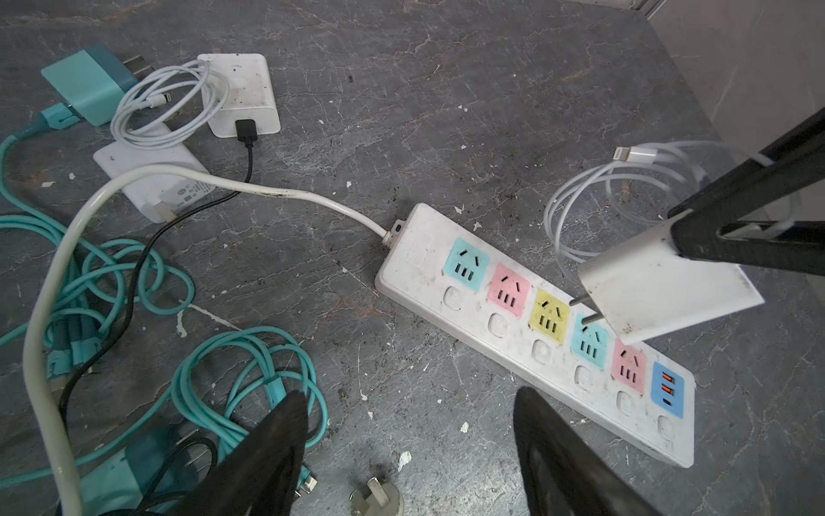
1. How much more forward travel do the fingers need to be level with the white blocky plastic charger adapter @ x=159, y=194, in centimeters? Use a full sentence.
Projected onto the approach axis, the distance from the fingertips to the white blocky plastic charger adapter @ x=159, y=194 comes to 13.5 centimeters.
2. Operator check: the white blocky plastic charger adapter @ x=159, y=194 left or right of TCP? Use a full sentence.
The side of the gripper that the white blocky plastic charger adapter @ x=159, y=194 is on is the left.
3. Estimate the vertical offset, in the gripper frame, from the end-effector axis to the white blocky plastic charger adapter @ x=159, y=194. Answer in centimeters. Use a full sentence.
The gripper's vertical error to the white blocky plastic charger adapter @ x=159, y=194, expressed in its own frame, is 2.6 centimeters up.
